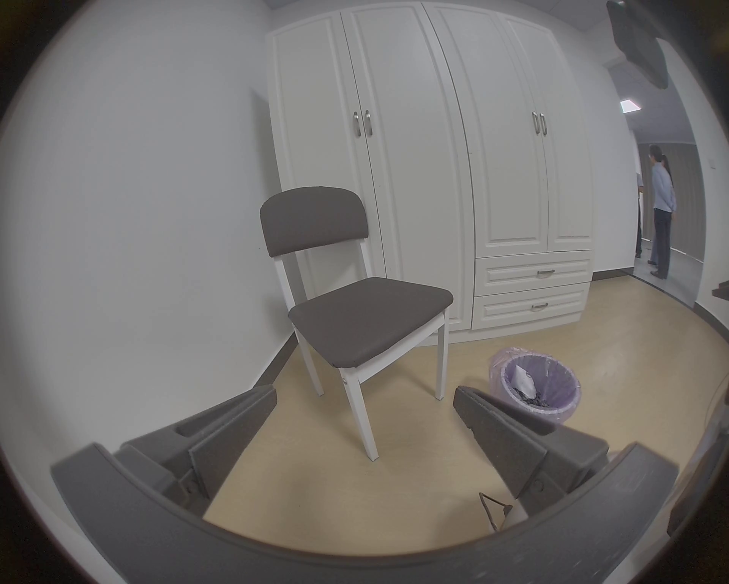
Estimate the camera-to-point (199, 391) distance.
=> 19.3 inches
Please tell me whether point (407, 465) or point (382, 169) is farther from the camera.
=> point (382, 169)
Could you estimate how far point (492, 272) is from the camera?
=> 31.3 inches
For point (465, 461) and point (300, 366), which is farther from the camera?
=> point (300, 366)
